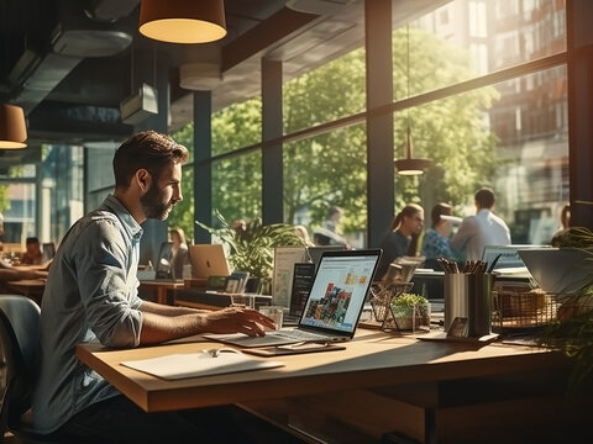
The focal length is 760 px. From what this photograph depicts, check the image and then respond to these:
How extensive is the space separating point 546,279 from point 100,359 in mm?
1388

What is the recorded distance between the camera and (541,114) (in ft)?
78.9

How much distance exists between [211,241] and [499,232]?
4.82 m

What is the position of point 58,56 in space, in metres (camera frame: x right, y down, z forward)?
(-2.45, -1.71, 7.79)

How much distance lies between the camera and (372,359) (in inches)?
74.4

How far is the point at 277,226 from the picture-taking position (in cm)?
489

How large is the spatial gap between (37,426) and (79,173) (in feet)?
46.4

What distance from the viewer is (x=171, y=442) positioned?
6.45 ft

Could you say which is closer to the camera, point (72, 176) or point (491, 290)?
point (491, 290)

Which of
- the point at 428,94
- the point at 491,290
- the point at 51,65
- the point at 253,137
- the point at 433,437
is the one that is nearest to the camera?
the point at 433,437

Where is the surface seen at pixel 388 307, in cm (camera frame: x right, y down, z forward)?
(31, 29, 261)

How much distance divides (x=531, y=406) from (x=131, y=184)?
1.38m

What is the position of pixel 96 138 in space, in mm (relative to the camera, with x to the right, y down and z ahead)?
(-3614, -1511, 13723)

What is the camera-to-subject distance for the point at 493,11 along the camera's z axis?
23.5 metres

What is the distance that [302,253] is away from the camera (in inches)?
136

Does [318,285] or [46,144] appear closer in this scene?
[318,285]

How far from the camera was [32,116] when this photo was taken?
491 inches

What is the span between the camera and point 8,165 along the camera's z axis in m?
16.8

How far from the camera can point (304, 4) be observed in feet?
19.9

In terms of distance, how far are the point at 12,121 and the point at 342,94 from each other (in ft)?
48.3

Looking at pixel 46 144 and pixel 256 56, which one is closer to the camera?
pixel 256 56

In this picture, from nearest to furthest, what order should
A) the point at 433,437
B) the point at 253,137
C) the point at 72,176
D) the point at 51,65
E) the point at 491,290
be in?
the point at 433,437 < the point at 491,290 < the point at 51,65 < the point at 72,176 < the point at 253,137

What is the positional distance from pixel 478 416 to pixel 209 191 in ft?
30.4
